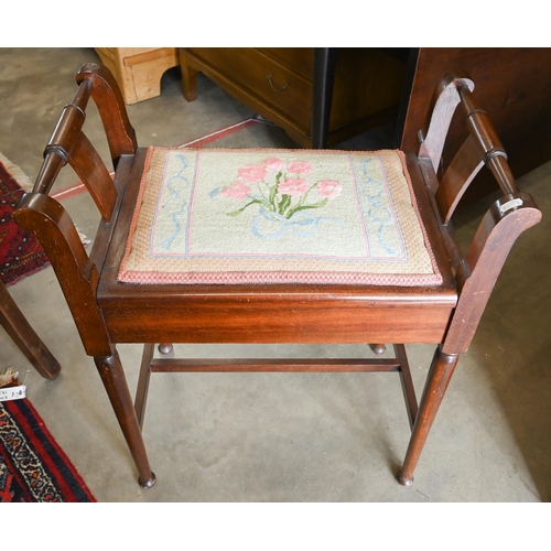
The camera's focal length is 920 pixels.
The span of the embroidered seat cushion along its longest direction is 1.5 feet.
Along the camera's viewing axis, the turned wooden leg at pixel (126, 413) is 4.9 feet out.
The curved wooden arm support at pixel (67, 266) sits 4.2 feet from the camera.
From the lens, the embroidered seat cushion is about 4.6 feet away.
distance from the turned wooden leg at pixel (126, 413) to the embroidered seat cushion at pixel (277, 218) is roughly 1.3 feet
